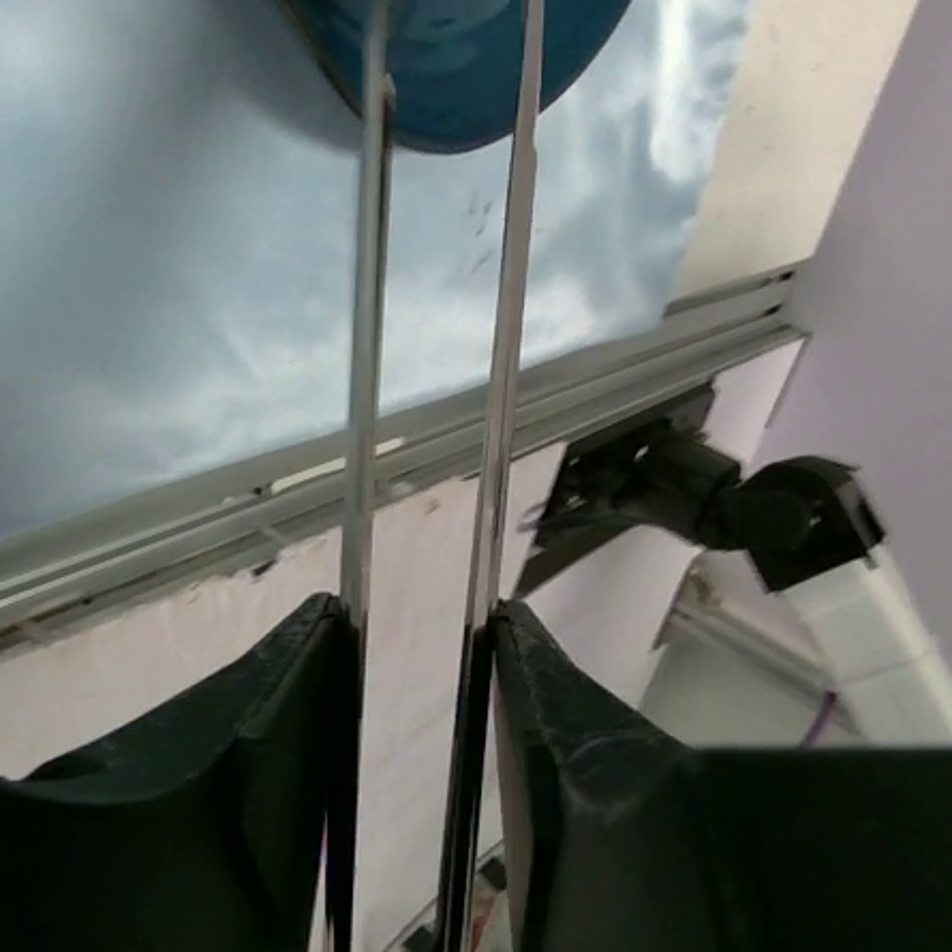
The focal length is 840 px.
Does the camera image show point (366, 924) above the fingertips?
no

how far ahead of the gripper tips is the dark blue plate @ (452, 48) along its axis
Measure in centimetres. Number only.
16.0

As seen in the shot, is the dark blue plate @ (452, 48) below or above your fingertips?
above

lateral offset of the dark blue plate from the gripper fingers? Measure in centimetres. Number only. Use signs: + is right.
0.5

